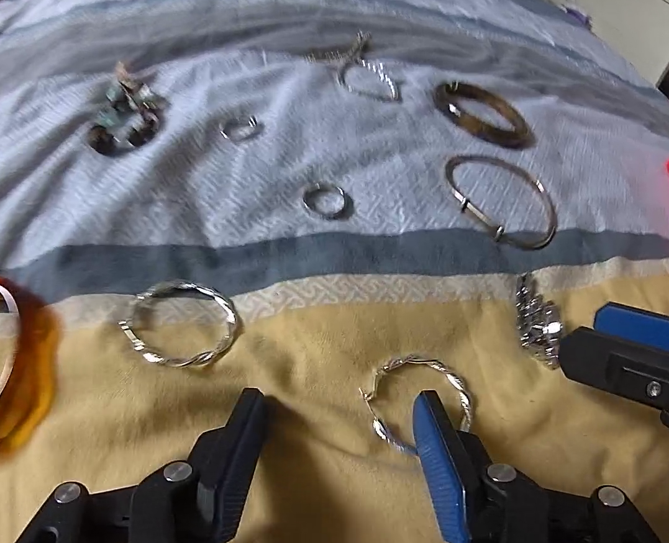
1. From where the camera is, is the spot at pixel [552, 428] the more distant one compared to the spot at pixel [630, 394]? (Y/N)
Y.
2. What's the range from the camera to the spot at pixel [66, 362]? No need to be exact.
109 millimeters.
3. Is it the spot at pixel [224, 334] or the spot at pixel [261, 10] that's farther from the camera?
The spot at pixel [261, 10].
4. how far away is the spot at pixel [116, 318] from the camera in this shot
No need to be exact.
122 millimeters.
